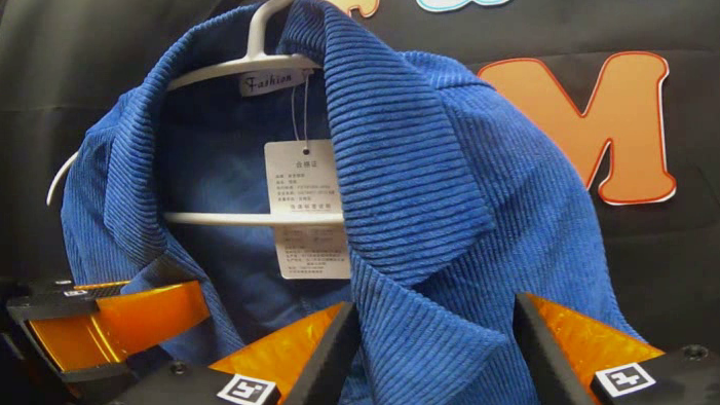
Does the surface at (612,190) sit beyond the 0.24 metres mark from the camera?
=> Yep
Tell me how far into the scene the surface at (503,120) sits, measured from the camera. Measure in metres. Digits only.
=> 0.143
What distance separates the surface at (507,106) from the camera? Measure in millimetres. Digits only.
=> 148
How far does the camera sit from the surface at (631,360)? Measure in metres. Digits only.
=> 0.065
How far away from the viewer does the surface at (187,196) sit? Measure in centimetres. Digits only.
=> 19.8
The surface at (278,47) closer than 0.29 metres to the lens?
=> Yep
